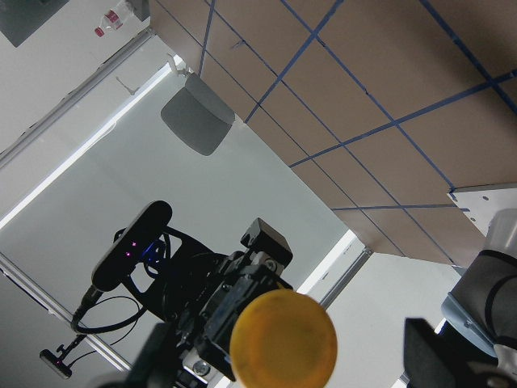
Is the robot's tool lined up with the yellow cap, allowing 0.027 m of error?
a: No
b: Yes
b
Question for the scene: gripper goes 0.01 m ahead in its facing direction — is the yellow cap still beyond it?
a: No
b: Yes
b
